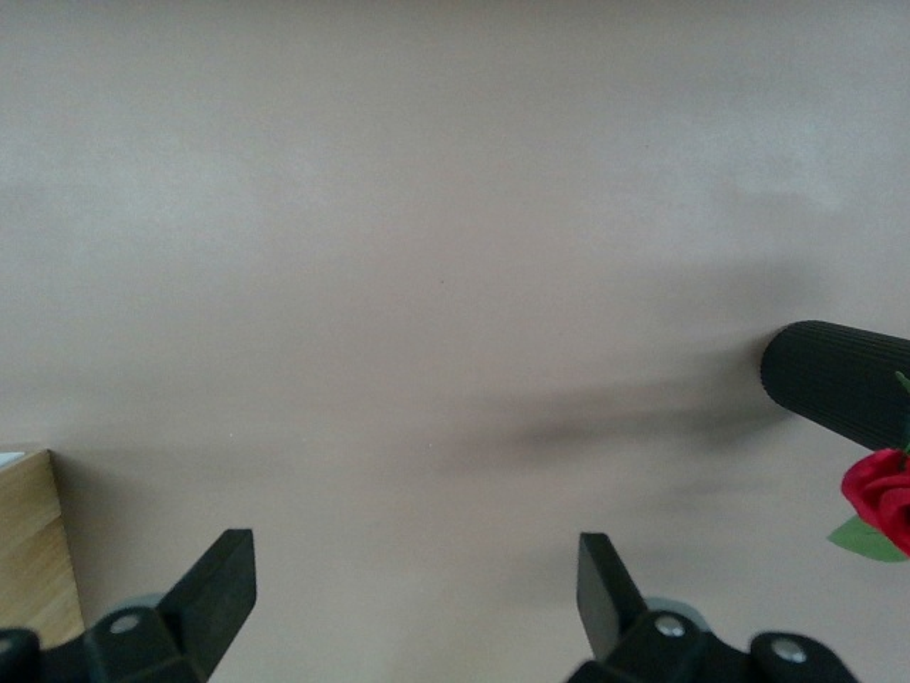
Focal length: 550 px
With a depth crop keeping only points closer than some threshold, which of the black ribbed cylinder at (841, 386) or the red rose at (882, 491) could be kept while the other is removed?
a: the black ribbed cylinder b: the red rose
b

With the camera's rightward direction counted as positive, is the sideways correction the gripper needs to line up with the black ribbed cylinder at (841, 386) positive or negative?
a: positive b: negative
a

